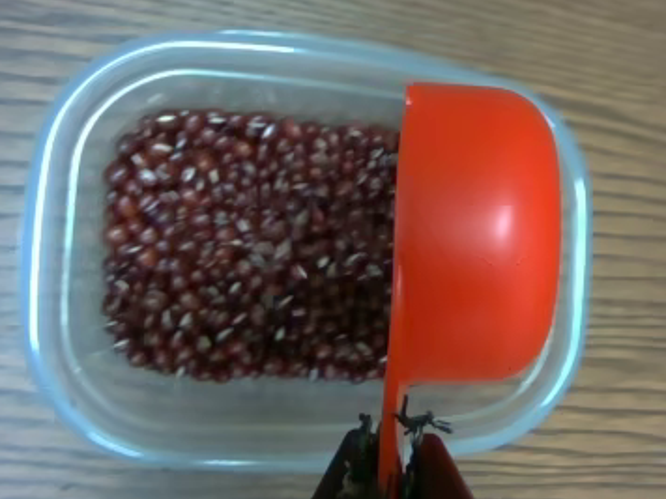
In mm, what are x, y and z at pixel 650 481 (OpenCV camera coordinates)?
(151, 111, 273)

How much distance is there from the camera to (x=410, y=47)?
249 mm

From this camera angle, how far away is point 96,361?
190 mm

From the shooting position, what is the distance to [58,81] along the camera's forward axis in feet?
0.737

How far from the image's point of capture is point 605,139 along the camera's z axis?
268mm

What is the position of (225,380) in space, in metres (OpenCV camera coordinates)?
(-0.035, 0.044, 0.213)

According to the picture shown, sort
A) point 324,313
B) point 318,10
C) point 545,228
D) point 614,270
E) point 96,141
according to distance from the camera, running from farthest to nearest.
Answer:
point 614,270 → point 318,10 → point 324,313 → point 96,141 → point 545,228

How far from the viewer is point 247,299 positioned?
0.209 m

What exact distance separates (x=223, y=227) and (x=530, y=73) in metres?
0.152

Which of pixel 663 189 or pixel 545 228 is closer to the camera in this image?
pixel 545 228

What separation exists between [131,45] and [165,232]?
0.200 feet

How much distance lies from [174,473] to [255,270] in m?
0.086

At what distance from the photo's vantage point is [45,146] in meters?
0.154

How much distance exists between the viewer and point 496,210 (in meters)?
0.099

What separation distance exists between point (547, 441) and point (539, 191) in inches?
7.79

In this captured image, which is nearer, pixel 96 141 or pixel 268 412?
pixel 96 141

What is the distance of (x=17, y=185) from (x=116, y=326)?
6.7 cm

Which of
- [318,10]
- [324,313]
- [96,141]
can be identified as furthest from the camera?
[318,10]

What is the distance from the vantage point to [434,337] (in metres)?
0.104

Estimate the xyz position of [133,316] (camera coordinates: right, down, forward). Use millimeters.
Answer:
(-61, 21, 198)

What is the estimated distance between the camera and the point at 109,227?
19.1 cm

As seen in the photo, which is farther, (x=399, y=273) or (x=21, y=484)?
(x=21, y=484)

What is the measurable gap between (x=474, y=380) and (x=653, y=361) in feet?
0.676
